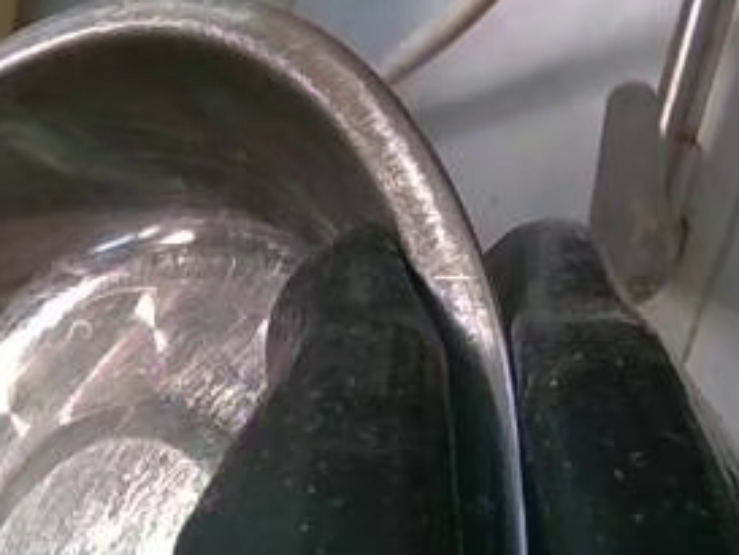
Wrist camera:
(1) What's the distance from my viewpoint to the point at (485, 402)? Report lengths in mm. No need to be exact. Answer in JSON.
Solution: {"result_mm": 77}
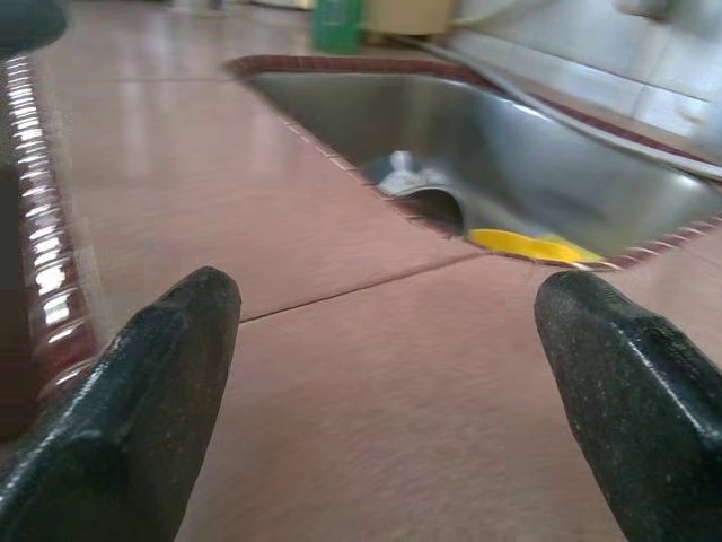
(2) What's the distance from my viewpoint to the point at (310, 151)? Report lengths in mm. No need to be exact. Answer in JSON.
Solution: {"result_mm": 277}
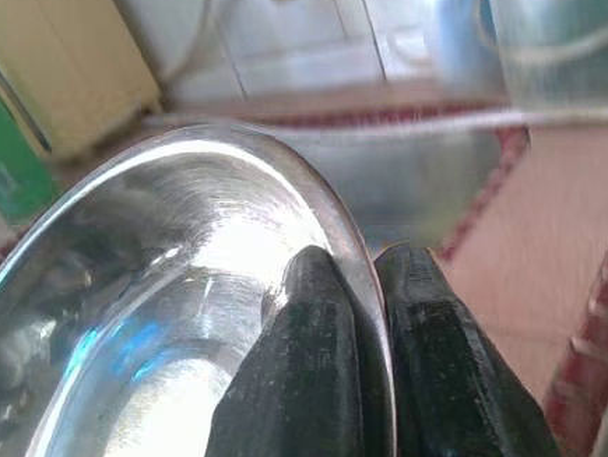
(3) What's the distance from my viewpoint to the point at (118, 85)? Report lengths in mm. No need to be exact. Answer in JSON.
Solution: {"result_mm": 633}
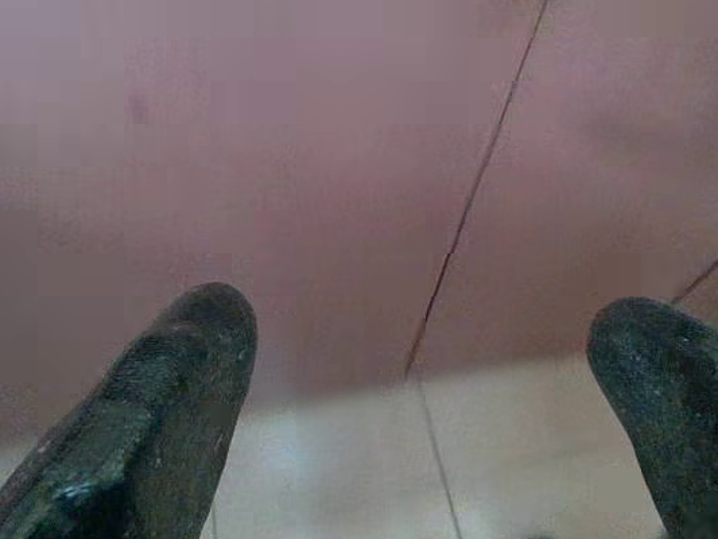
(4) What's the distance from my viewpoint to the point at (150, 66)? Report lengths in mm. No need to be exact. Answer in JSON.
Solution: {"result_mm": 286}
